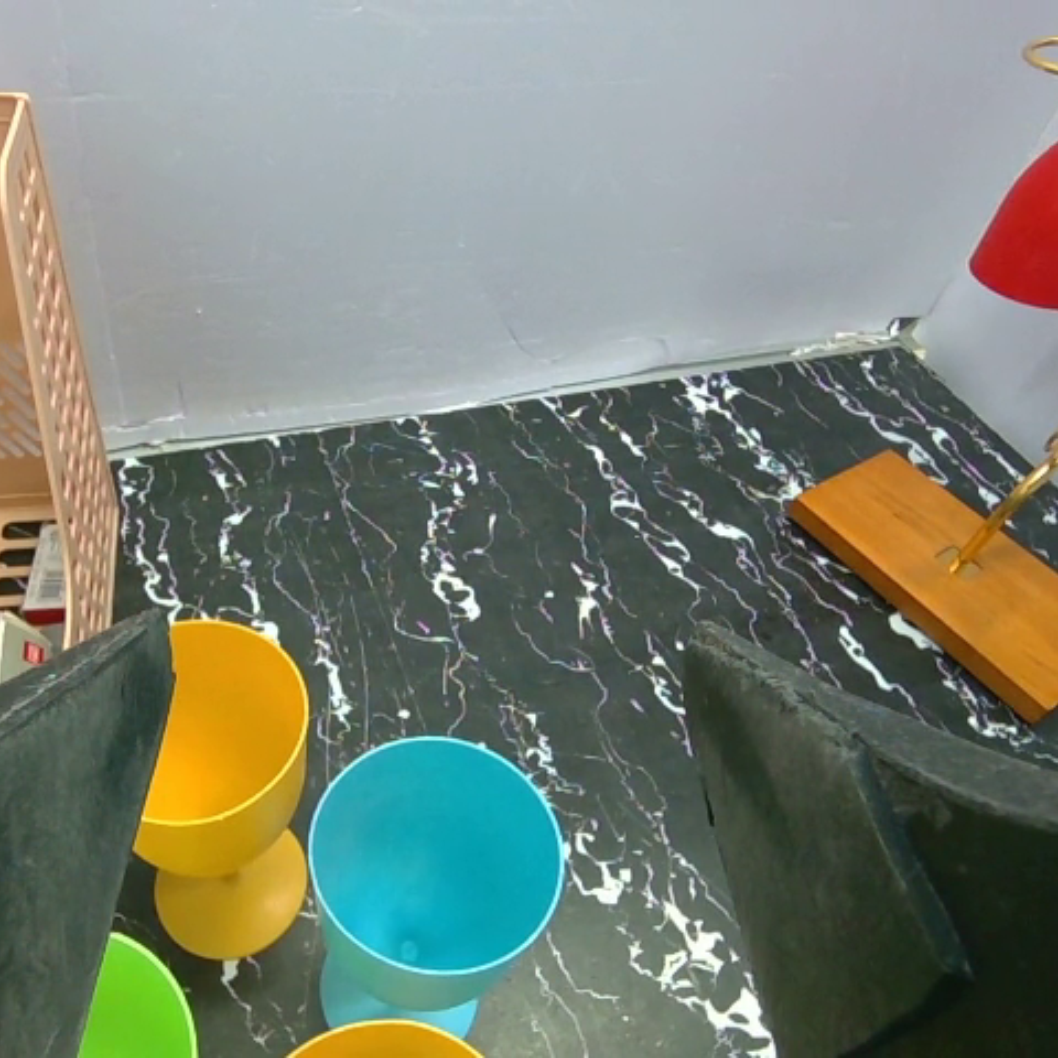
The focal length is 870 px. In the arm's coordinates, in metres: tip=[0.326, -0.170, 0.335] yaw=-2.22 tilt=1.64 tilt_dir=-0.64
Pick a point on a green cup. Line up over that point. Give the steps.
Green cup: pixel (137, 1003)
Going straight down, the gripper lands at: (362, 962)
Offset right in the image ≈ -0.068 m
Offset up in the image ≈ -0.011 m
Image right, in the arm's axes = (cos(yaw), sin(yaw)) = (cos(-2.22), sin(-2.22)) = (-0.605, -0.797)
Image up, in the arm's axes = (-sin(yaw), cos(yaw)) = (0.797, -0.605)
Move = offset right × image right + offset up × image up = -0.068 × (-0.605, -0.797) + (-0.011) × (0.797, -0.605) = (0.032, 0.061) m
Target = tip + move = (0.326, -0.170) + (0.032, 0.061) = (0.358, -0.109) m
Distance to move = √(0.032² + 0.061²) = 0.069 m
Lined up to begin with (within 0.02 m)? 0.069 ≥ 0.02, so no
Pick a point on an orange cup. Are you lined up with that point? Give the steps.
Orange cup: pixel (219, 730)
Going straight down, the gripper lands at: (362, 962)
Offset right in the image ≈ -0.066 m
Offset up in the image ≈ 0.108 m
Image right, in the arm's axes = (cos(yaw), sin(yaw)) = (cos(-2.22), sin(-2.22)) = (-0.605, -0.797)
Image up, in the arm's axes = (-sin(yaw), cos(yaw)) = (0.797, -0.605)
Move = offset right × image right + offset up × image up = -0.066 × (-0.605, -0.797) + 0.108 × (0.797, -0.605) = (0.126, -0.013) m
Target = tip + move = (0.326, -0.170) + (0.126, -0.013) = (0.452, -0.183) m
Distance to move = √(0.126² + (-0.013)²) = 0.127 m
Lined up (within 0.02 m)? 0.127 ≥ 0.02, so no
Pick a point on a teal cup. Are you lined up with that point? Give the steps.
Teal cup: pixel (433, 862)
Going straight down, the gripper lands at: (362, 962)
Offset right in the image ≈ 0.029 m
Offset up in the image ≈ 0.061 m
Image right, in the arm's axes = (cos(yaw), sin(yaw)) = (cos(-2.22), sin(-2.22)) = (-0.605, -0.797)
Image up, in the arm's axes = (-sin(yaw), cos(yaw)) = (0.797, -0.605)
Move = offset right × image right + offset up × image up = 0.029 × (-0.605, -0.797) + 0.061 × (0.797, -0.605) = (0.031, -0.060) m
Target = tip + move = (0.326, -0.170) + (0.031, -0.060) = (0.357, -0.230) m
Distance to move = √(0.031² + (-0.060)²) = 0.068 m
Lined up (within 0.02 m)? 0.068 ≥ 0.02, so no
